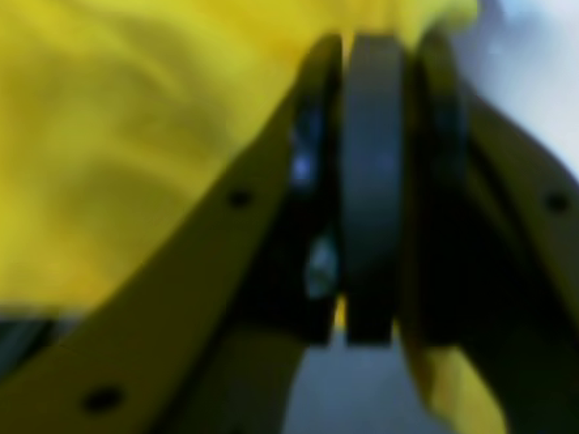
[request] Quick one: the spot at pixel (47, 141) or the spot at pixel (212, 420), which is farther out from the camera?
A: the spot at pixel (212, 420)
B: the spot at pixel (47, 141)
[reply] B
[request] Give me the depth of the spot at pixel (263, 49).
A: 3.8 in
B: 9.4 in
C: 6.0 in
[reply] C
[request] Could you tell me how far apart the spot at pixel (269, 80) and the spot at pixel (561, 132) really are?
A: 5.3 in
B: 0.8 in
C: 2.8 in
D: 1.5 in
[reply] C
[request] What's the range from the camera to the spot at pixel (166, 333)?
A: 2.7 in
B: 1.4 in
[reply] A
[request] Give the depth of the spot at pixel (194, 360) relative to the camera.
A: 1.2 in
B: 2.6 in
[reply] B
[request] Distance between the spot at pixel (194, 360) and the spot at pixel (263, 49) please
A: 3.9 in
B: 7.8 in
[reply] A
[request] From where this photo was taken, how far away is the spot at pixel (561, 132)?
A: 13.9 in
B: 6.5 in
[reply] B
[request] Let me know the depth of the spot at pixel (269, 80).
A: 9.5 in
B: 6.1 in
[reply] B
